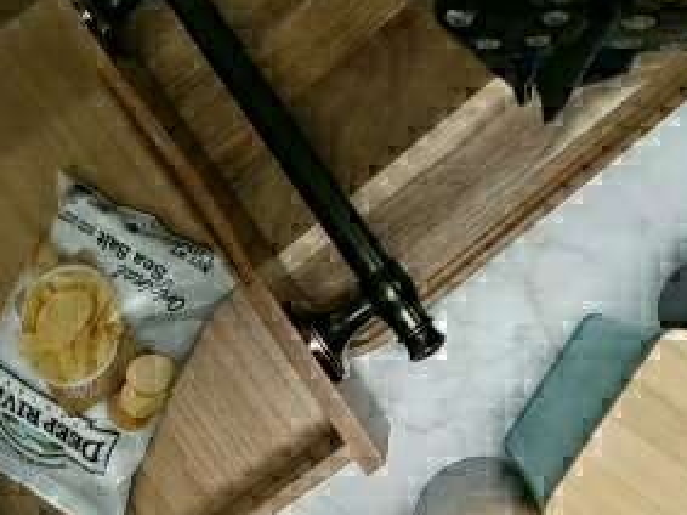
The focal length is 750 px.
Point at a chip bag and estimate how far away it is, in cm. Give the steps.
Position in the image: (120, 290)
Edge pixels: (26, 484), (153, 219)
Apparent size = √((153 − 26)² + (484 − 219)²) = 294 px
Actual size ≈ 17.4 cm
Distance from the camera = focal length × actual size / apparent size = 750 × 17.4 / 294 = 44.4 cm
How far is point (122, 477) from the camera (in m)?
0.44
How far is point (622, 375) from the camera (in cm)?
37.1
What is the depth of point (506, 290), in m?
0.51
